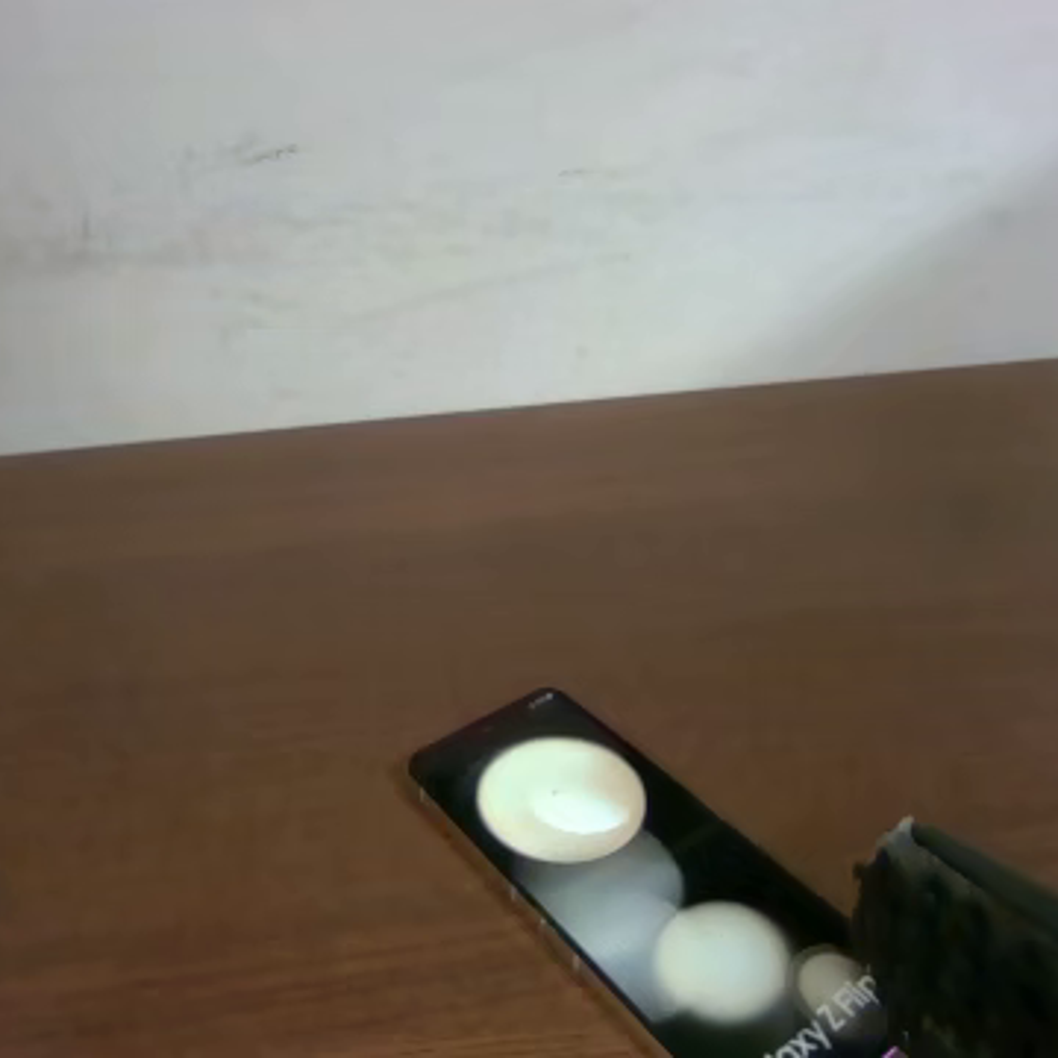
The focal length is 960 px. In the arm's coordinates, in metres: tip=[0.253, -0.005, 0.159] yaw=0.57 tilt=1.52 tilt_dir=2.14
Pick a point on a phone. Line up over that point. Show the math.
Phone: pixel (697, 930)
Spot straight below the gripper: below the image
Offset right in the image ~ 0.061 m
Offset up in the image ~ 0.115 m
Image right, in the arm's axes = (cos(yaw), sin(yaw)) = (cos(0.57), sin(0.57)) = (0.842, 0.540)
Image up, in the arm's axes = (-sin(yaw), cos(yaw)) = (-0.540, 0.842)
Move = offset right * image right + offset up * image up = 0.061 * (0.842, 0.540) + 0.115 * (-0.540, 0.842) = (-0.011, 0.130) m
Goal = tip + move = (0.253, -0.005) + (-0.011, 0.130) = (0.242, 0.125) m
Distance to move = sqrt((-0.011)**2 + 0.130**2) = 0.130 m
Lined up already (within 0.02 m)? 0.130 >= 0.02, so no
